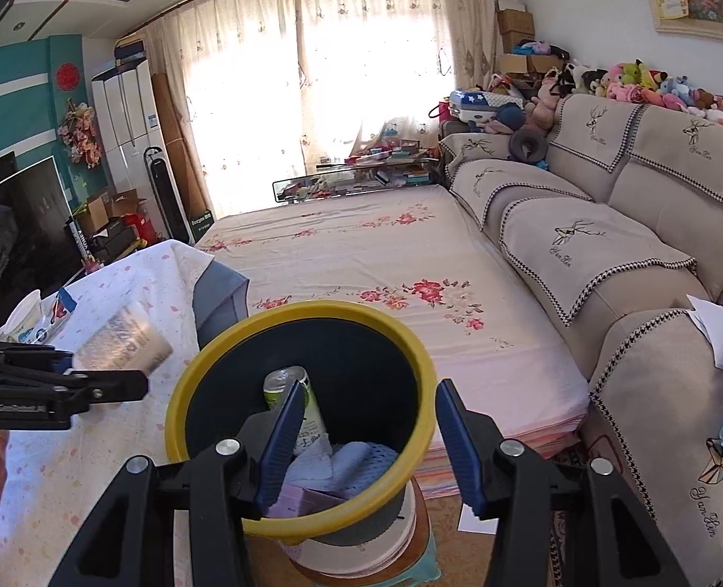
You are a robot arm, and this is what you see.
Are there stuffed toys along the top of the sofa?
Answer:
Yes, a row of them.
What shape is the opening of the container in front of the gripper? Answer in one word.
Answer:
Round
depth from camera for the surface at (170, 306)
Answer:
~32.0 centimetres.
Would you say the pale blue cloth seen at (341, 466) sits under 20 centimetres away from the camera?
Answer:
Nope.
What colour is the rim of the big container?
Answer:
The rim is yellow.
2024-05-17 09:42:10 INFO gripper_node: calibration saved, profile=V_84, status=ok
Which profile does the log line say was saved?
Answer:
Profile V_84
